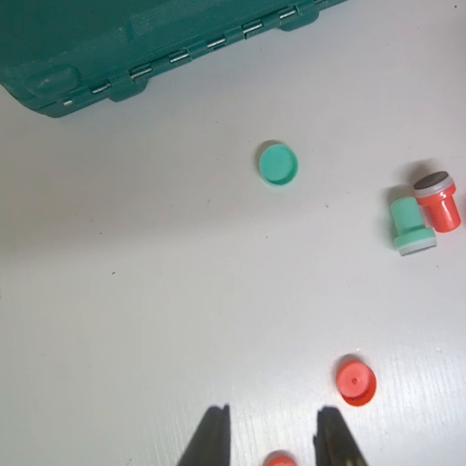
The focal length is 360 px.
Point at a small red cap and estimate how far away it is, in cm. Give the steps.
Pixel: (357, 380)
Edge pixels: (343, 363), (369, 401)
Size in pixels = √((369 − 343)² + (401 − 363)²) = 46 px
Actual size ≈ 2.9 cm
Distance = focal length × actual size / size in pixels = 360 × 2.9 / 46 = 22.7 cm
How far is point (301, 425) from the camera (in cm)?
24.3
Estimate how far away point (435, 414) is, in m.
0.253
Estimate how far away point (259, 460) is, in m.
0.239
